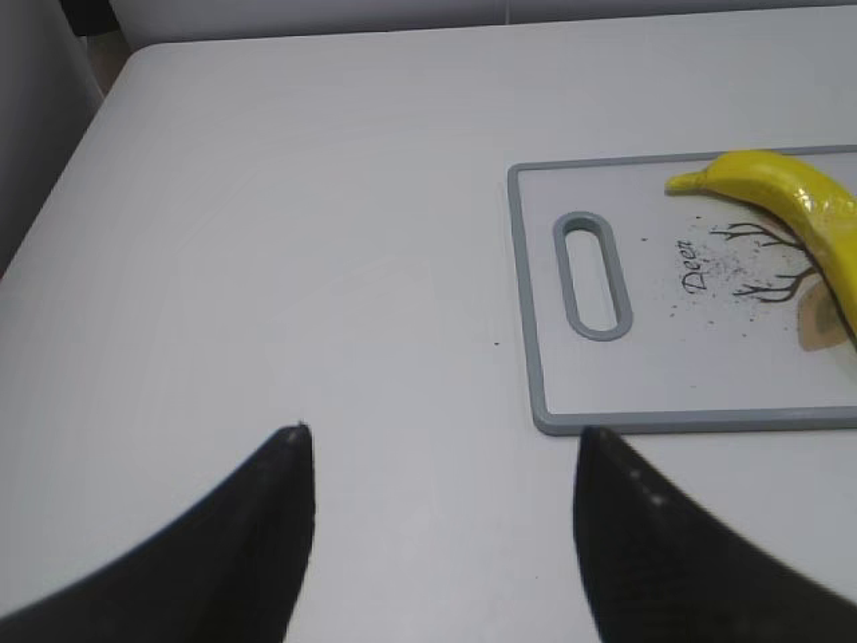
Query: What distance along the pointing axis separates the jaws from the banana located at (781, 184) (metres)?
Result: 0.332 metres
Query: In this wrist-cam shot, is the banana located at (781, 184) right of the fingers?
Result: Yes
